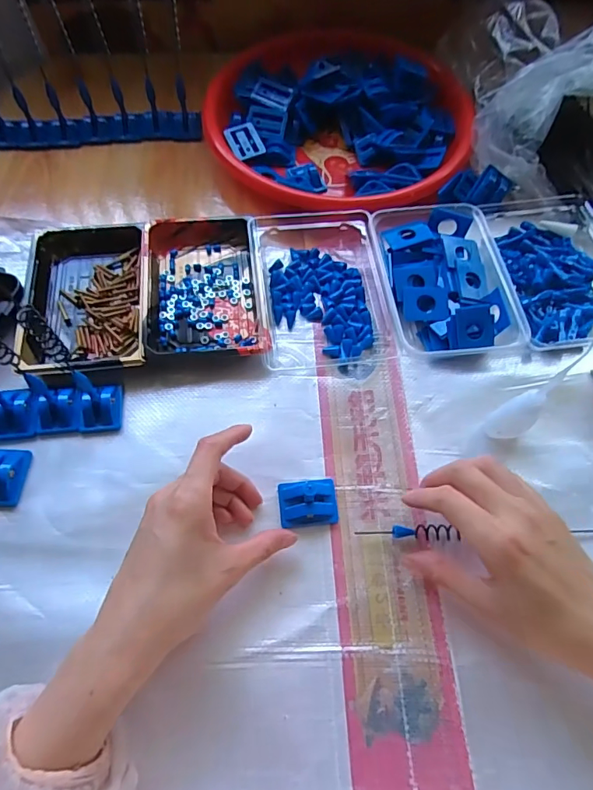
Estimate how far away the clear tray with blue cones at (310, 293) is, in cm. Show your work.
Endpoints: (312, 215), (312, 375)
True size: about 15.1 cm
Size in the image = 375 - 215 = 160 px
Focal length: about 470 px
Depth = focal length * true size / size in the image = 470 * 15.1 / 160 = 44.4 cm
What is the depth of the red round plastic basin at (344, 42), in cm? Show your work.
Endpoints: (202, 119), (474, 119)
True size: about 30.6 cm
Size in the image = 474 - 202 = 272 px
Depth = focal length * true size / size in the image = 470 * 30.6 / 272 = 52.9 cm
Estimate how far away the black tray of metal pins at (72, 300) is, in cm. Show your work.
Endpoints: (80, 227), (80, 368)
True size: about 12.9 cm
Size in the image = 368 - 227 = 141 px
Depth = focal length * true size / size in the image = 470 * 12.9 / 141 = 43.0 cm
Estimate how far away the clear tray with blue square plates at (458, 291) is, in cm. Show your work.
Endpoints: (424, 207), (468, 355)
True size: about 14.5 cm
Size in the image = sqrt((468 - 424)^2 + (355 - 207)^2) = 154 px
Depth = focal length * true size / size in the image = 470 * 14.5 / 154 = 44.3 cm
